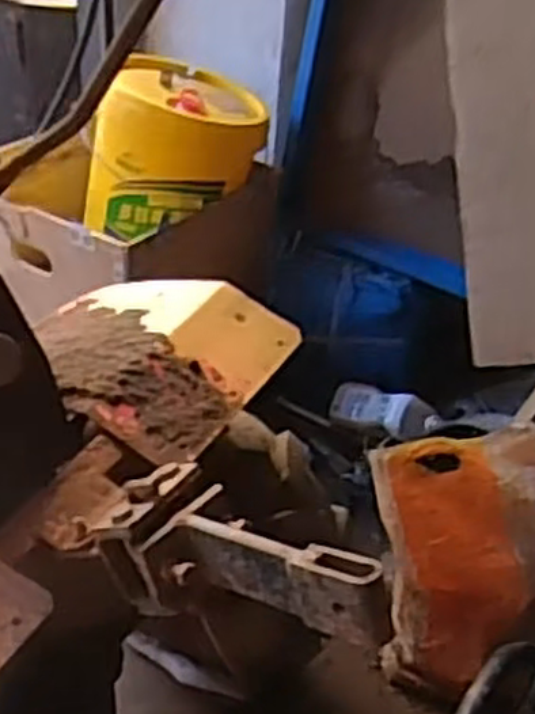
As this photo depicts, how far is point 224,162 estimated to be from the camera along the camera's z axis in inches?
61.45

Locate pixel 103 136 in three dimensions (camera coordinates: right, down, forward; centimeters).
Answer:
(-24.4, -32.2, 151.7)

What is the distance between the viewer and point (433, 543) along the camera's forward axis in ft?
3.92

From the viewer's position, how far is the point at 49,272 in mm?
1491

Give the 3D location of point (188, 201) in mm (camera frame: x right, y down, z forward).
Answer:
(-121, -230, 1527)

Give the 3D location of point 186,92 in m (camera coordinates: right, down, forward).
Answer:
(-0.121, -0.387, 1.536)

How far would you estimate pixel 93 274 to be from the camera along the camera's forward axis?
1432mm

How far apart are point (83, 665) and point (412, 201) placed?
1.03 metres

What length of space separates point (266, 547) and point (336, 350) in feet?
3.55

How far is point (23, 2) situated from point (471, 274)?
1.18 metres

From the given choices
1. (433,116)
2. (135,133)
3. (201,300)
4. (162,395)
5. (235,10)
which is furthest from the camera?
(235,10)

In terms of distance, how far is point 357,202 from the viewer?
1.76 metres

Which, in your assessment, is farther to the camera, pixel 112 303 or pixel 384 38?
pixel 384 38

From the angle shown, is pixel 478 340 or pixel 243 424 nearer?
pixel 243 424

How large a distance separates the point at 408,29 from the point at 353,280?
0.39 metres

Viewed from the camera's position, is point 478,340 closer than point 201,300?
No

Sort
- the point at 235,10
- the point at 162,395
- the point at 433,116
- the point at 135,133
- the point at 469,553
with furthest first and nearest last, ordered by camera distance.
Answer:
1. the point at 235,10
2. the point at 433,116
3. the point at 135,133
4. the point at 469,553
5. the point at 162,395

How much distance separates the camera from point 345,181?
1.77 metres

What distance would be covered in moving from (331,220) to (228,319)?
0.84m

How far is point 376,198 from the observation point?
1.74 m

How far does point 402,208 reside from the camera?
5.613 feet

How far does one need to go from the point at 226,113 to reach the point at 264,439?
0.69 meters

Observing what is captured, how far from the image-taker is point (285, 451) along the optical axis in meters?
1.06
